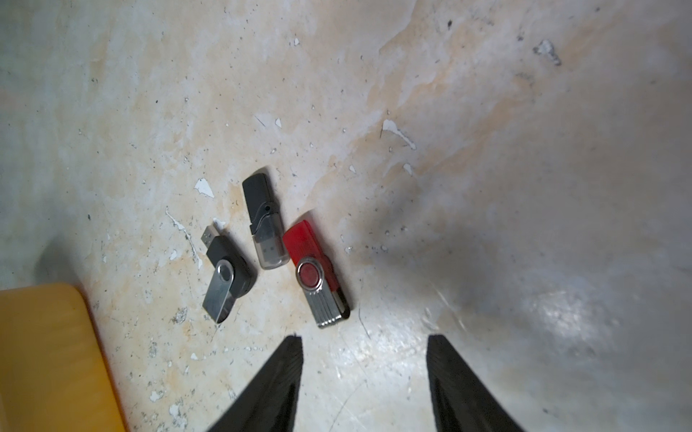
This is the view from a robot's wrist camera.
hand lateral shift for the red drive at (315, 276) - left 0.025m
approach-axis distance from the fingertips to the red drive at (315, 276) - 0.039m
